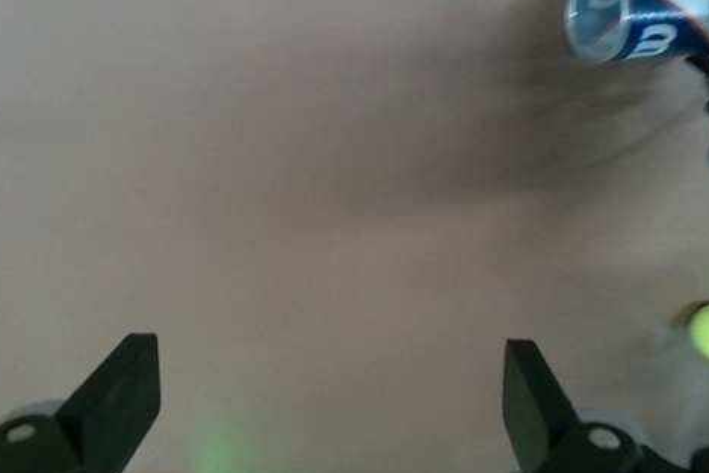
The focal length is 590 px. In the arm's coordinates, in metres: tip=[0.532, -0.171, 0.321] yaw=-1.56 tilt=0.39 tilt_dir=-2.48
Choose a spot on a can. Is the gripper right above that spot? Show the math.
Can: at (628, 14)
Going straight down, the gripper lands at: (253, 73)
Offset right in the picture ≈ 0.268 m
Offset up in the picture ≈ 0.045 m
Picture right, in the arm's axes = (cos(yaw), sin(yaw)) = (cos(-1.56), sin(-1.56)) = (0.011, -1.000)
Picture up, in the arm's axes = (-sin(yaw), cos(yaw)) = (1.000, 0.011)
Move = offset right · picture right + offset up · picture up = 0.268 · (0.011, -1.000) + 0.045 · (1.000, 0.011) = (0.048, -0.268) m
Target = tip + move = (0.532, -0.171) + (0.048, -0.268) = (0.580, -0.439) m
Length of the move = √(0.048² + (-0.268)²) = 0.272 m
Lined up (within 0.02 m)? 0.272 ≥ 0.02, so no
